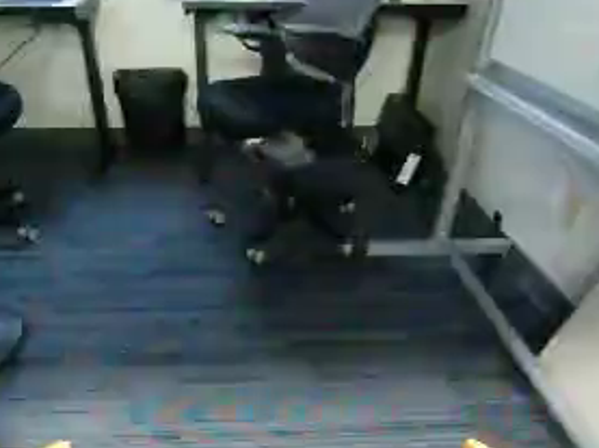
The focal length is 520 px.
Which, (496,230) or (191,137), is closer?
(496,230)

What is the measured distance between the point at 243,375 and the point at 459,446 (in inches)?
23.74

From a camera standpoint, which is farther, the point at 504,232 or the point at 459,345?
the point at 504,232

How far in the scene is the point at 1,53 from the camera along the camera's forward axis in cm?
279.5

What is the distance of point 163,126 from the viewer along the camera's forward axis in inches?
112.45

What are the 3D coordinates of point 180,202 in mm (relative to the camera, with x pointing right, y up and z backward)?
(-556, 93, -2423)

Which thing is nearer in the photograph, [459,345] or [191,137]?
[459,345]

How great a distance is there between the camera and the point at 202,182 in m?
2.638

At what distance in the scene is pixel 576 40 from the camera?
1314 mm

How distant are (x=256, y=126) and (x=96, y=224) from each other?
85.8 cm

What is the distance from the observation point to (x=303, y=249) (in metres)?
2.092

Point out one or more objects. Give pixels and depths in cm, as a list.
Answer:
- tabletop [431, 11]: 258.9 cm

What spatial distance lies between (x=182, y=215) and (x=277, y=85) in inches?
26.48

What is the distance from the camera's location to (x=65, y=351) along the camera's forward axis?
1448 mm

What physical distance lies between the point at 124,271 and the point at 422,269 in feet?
3.669

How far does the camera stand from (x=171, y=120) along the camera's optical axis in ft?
9.414

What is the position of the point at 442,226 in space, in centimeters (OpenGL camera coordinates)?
(51.4, -2.0, -198.0)

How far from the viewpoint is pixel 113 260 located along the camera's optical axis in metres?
1.937
